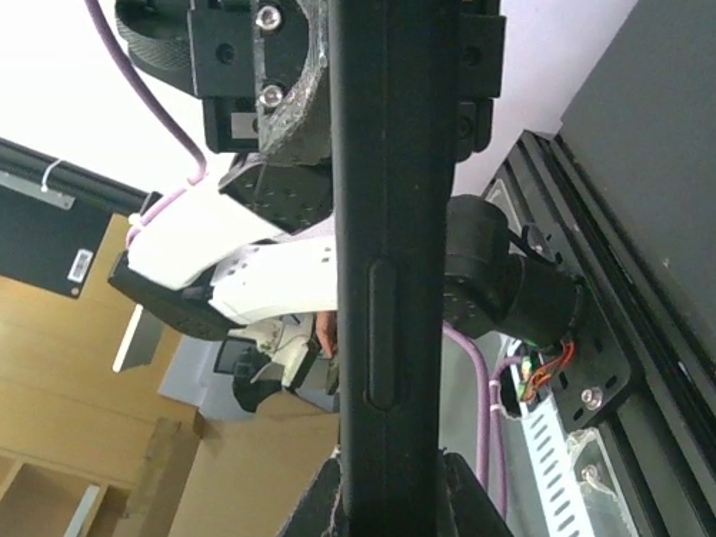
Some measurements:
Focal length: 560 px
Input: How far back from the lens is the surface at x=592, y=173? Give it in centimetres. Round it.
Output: Approx. 50 centimetres
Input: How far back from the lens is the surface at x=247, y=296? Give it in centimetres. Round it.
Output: Approx. 49 centimetres
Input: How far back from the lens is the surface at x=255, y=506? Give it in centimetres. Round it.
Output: Approx. 329 centimetres
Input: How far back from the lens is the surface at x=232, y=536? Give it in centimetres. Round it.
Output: Approx. 317 centimetres
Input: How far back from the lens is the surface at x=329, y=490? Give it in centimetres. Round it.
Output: Approx. 8 centimetres
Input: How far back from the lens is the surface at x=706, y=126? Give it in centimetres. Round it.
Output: Approx. 38 centimetres
